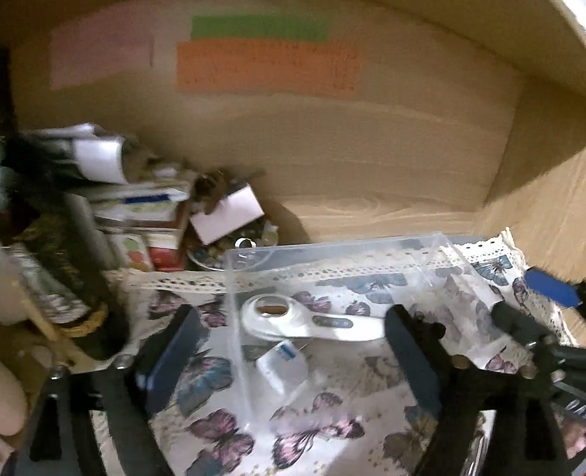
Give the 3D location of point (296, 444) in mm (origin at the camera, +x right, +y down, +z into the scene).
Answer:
(3, 168, 164)

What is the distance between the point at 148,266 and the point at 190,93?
0.629ft

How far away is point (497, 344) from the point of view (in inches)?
9.44

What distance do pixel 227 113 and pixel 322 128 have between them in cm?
11.5

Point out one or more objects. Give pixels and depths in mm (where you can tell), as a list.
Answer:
- small white plug adapter (282, 365): 190 mm
- dark bottle (57, 261)
- clear plastic bin (335, 246)
- wooden back wall (378, 154): 331 mm
- butterfly-print cloth (293, 432): 173 mm
- white box (226, 218): 265 mm

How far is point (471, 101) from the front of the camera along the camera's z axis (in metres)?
0.29

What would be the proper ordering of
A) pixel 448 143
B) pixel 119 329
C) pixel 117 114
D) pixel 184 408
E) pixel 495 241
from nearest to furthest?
pixel 184 408
pixel 119 329
pixel 117 114
pixel 448 143
pixel 495 241

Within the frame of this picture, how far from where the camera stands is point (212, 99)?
0.25m

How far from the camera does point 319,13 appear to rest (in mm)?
206

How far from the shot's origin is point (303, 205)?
362mm

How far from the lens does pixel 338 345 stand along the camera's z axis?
0.25 m

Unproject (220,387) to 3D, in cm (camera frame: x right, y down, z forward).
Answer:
(-6.4, 13.1, 19.6)

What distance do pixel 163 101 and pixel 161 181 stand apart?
3.94 inches

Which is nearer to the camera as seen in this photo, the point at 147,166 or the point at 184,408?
the point at 184,408

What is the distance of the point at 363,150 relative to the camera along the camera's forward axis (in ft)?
1.07

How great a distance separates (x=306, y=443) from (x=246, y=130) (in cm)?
32.3

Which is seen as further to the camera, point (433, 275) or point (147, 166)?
point (433, 275)

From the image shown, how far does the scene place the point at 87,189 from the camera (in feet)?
0.62
